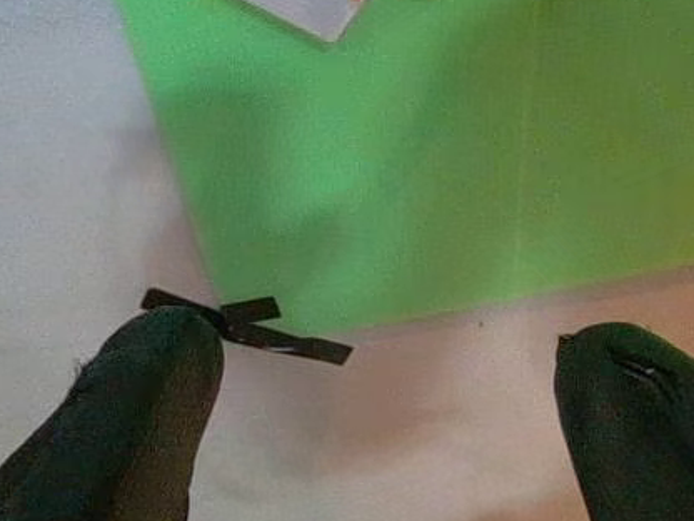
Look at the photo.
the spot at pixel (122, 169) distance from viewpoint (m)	0.303
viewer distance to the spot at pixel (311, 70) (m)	0.288
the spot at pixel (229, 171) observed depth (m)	0.311
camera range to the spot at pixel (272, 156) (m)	0.309
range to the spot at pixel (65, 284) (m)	0.335
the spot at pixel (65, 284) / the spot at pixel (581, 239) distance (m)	0.267
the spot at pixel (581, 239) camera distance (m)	0.367
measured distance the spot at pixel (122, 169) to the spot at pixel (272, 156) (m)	0.067
